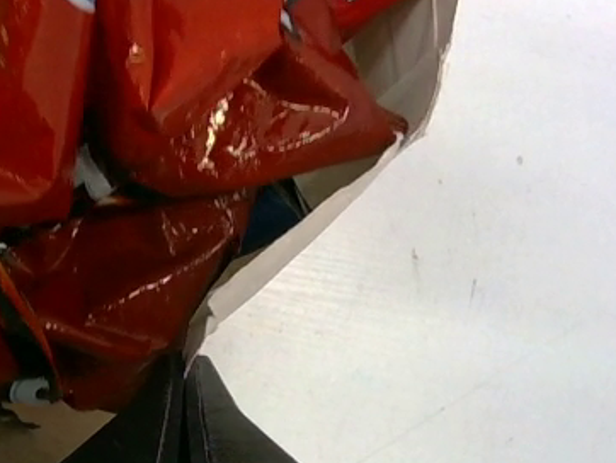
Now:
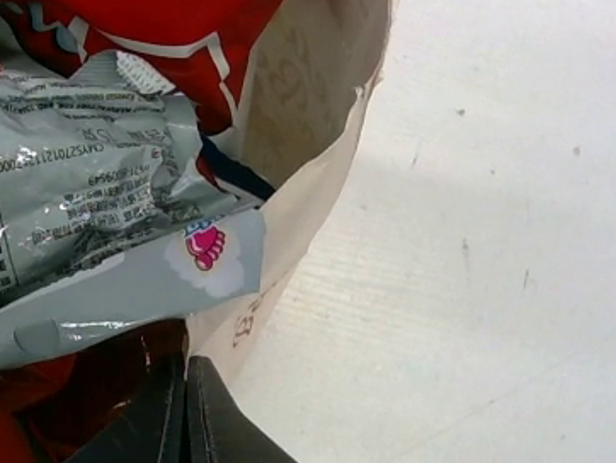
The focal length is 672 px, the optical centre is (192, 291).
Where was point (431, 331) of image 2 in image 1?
[383, 341]
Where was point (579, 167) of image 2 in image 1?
[522, 176]
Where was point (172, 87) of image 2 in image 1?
hidden
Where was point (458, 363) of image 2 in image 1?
[410, 372]
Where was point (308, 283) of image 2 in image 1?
[262, 297]
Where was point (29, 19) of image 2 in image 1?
out of view
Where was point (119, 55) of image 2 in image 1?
hidden
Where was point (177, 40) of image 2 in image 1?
hidden
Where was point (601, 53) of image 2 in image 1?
[541, 64]
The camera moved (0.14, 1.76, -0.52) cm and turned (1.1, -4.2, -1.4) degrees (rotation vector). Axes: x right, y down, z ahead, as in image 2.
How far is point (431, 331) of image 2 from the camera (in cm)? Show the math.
In image 1: (383, 341)
Lens distortion: small
Without the rotation = (383, 341) rotated by (-1.1, 4.2, 1.4) degrees = (436, 361)
Disparity in y = 361 - 331 = 30 px
Pixels from centre = 361 - 291 = 70 px
Depth = (focal length * move down - pixels from centre * move ahead) / disparity = (672 * 1.76 - 70 * (-0.52)) / 30 = (1182.72 - (-36.4)) / 30 = 1219.12 / 30 = 40.6 cm
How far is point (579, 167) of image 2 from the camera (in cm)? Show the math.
In image 1: (522, 176)
Lens distortion: small
Without the rotation = (522, 176) rotated by (-1.1, 4.2, 1.4) degrees = (587, 194)
Disparity in y = 194 - 167 = 27 px
Pixels from centre = 194 - 291 = -97 px
Depth = (focal length * move down - pixels from centre * move ahead) / disparity = (672 * 1.76 - (-97) * (-0.52)) / 27 = (1182.72 - 50.44) / 27 = 1132.28 / 27 = 41.9 cm
